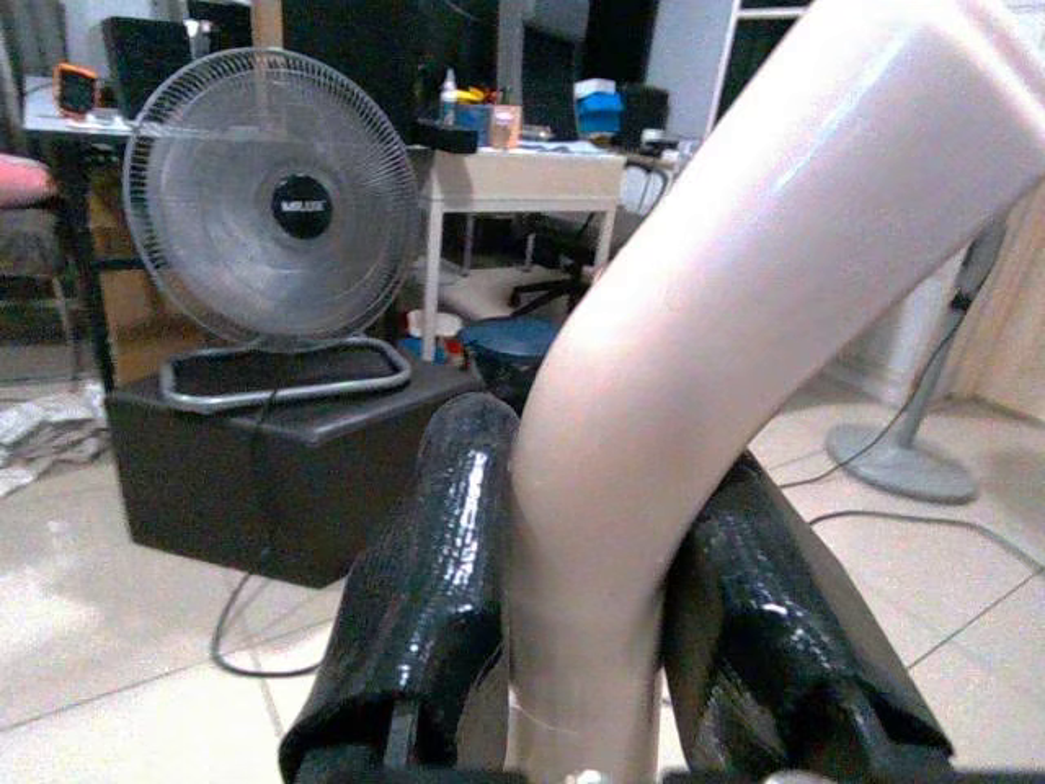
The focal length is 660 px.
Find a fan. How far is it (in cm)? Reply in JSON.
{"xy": [268, 206], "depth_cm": 91.6}
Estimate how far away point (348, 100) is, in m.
0.97
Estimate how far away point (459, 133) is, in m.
1.19
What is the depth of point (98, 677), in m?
0.86
